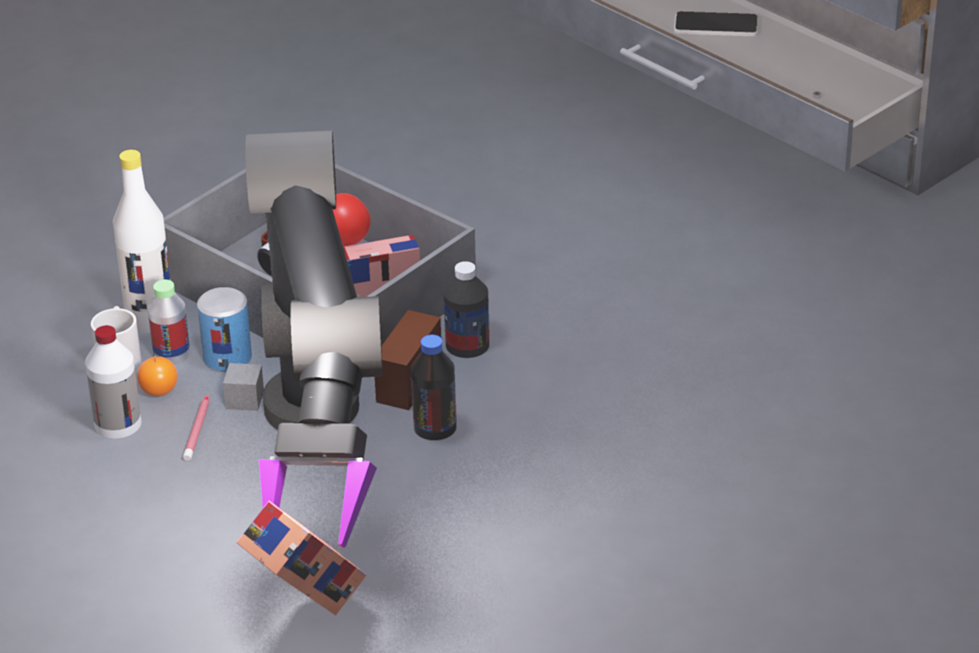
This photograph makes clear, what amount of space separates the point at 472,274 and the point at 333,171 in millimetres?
440

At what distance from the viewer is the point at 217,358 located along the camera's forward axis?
12.310ft

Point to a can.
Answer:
(224, 328)

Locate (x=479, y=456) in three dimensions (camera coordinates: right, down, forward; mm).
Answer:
(-14, 187, 3596)

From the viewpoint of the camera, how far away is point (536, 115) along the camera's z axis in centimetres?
434.4

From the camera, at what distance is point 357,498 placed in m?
3.229

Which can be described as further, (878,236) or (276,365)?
(878,236)

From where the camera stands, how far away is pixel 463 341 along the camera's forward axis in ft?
12.356

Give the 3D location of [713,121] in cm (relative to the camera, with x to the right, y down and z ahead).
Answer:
(38.9, -35.5, 431.6)

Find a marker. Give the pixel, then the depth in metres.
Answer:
[196, 429], 3.640 metres

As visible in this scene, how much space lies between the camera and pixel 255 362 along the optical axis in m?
3.786

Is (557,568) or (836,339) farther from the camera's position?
(836,339)

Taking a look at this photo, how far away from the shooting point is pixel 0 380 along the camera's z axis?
148.17 inches

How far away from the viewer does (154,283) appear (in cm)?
380.4

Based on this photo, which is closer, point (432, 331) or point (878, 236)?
point (432, 331)

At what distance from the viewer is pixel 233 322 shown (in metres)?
3.716

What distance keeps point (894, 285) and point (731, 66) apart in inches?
17.85

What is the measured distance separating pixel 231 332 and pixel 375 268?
268 millimetres

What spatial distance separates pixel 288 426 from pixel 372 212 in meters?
0.777
